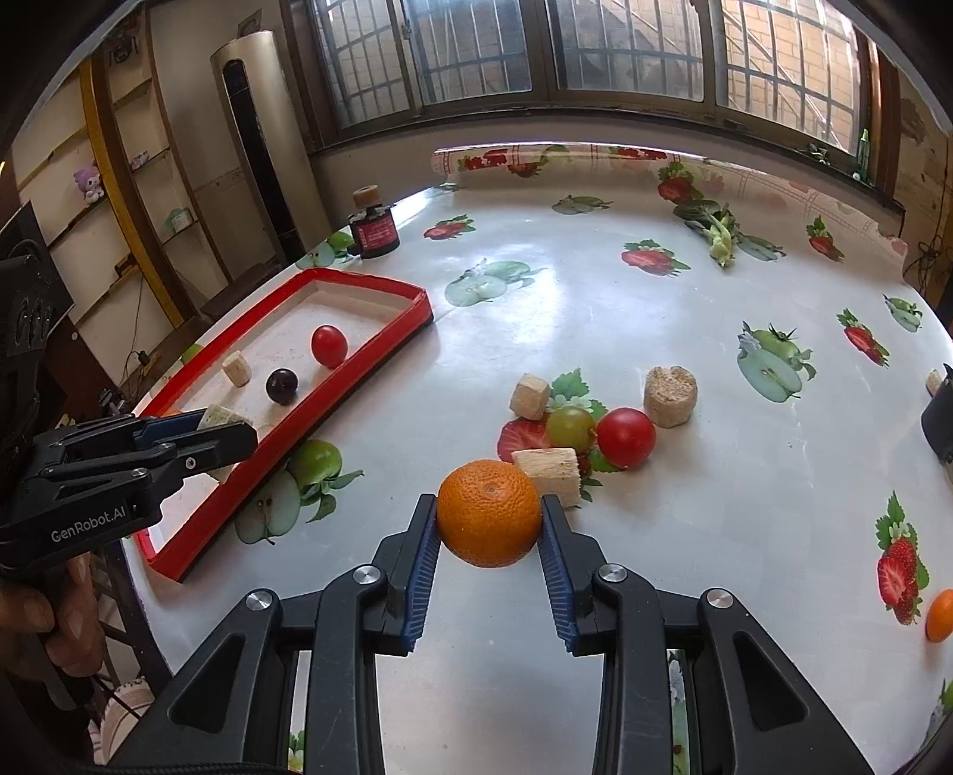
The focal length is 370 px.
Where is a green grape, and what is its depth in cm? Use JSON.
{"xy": [570, 426], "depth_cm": 19.0}
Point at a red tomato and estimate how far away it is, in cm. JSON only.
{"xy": [626, 437], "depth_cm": 17.7}
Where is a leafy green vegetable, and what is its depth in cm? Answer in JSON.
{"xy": [718, 229], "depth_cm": 33.7}
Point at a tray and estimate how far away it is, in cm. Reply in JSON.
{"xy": [370, 357], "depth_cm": 25.5}
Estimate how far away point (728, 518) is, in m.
0.16
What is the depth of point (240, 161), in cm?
125.1
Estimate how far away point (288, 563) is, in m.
0.18
